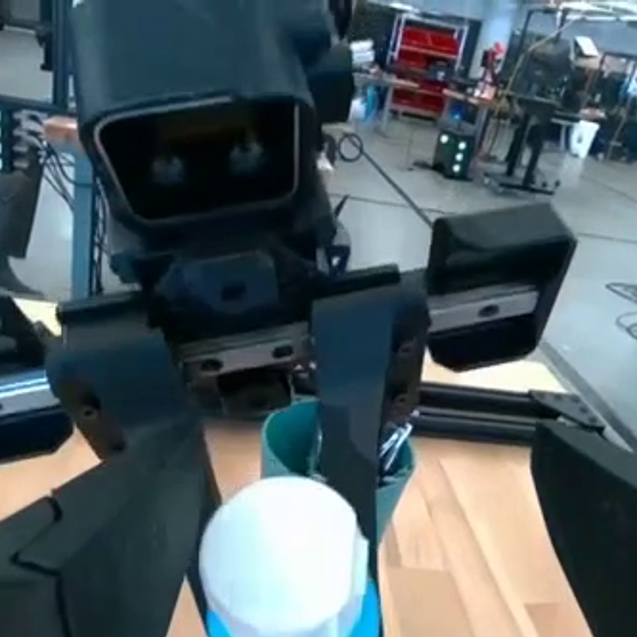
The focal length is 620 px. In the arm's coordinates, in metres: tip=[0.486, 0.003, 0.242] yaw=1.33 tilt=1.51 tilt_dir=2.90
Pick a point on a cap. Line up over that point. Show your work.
Cap: pixel (278, 557)
Where the gripper would land: below the image
Offset right in the image ≈ -0.016 m
Offset up in the image ≈ -0.016 m, ignoring height (the point only appears above the landing spot because of the viewpoint)
Image right, in the arm's axes = (cos(yaw), sin(yaw)) = (cos(1.33), sin(1.33)) = (0.238, 0.971)
Image up, in the arm's axes = (-sin(yaw), cos(yaw)) = (-0.971, 0.238)
Move = offset right · image right + offset up · image up = -0.016 · (0.238, 0.971) + (-0.016) · (-0.971, 0.238) = (0.012, -0.019) m
New position = tip + move = (0.486, 0.003) + (0.012, -0.019) = (0.498, -0.016) m
Length of the move = √(0.012² + (-0.019)²) = 0.022 m
Lined up already (within 0.02 m)? 0.022 ≥ 0.02, so no
